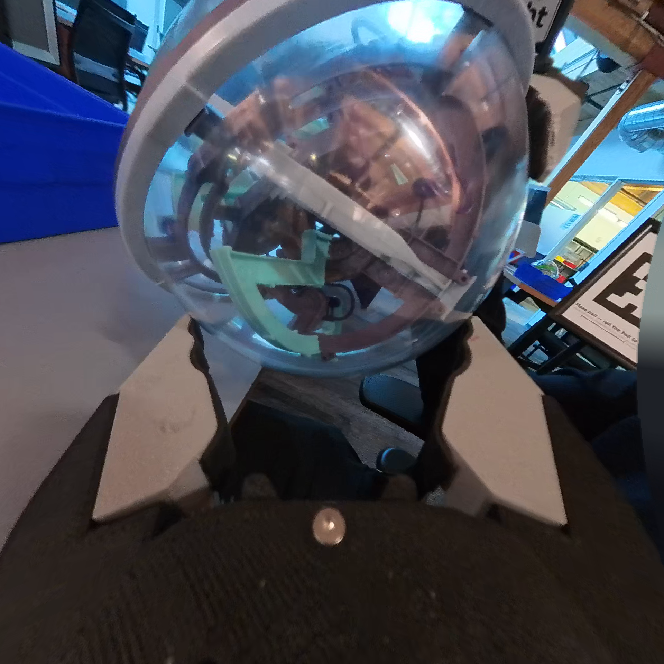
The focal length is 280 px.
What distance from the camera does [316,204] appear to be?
0.073 meters

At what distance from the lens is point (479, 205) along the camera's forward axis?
0.279 feet

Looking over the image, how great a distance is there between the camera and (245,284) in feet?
0.291

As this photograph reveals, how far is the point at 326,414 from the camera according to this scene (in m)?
1.262

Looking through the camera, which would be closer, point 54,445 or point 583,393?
point 54,445

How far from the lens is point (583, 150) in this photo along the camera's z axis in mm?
3231

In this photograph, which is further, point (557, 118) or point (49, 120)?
point (49, 120)

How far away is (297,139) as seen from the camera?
0.070 m

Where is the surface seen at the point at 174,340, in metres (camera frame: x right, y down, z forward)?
(-0.058, 0.003, 0.103)

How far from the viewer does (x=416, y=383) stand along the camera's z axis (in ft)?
5.844

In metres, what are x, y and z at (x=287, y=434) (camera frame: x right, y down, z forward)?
(-0.060, 0.140, 0.380)

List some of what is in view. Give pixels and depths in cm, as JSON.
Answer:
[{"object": "maze ball", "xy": [323, 179], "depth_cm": 7.2}]

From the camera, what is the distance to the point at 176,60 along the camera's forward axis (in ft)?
0.194

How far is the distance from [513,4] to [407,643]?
0.435 ft

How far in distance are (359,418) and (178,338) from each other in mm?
1309

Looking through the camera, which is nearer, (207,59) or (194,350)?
(207,59)

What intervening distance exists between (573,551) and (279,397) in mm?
1216

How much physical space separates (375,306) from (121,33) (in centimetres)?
323.2
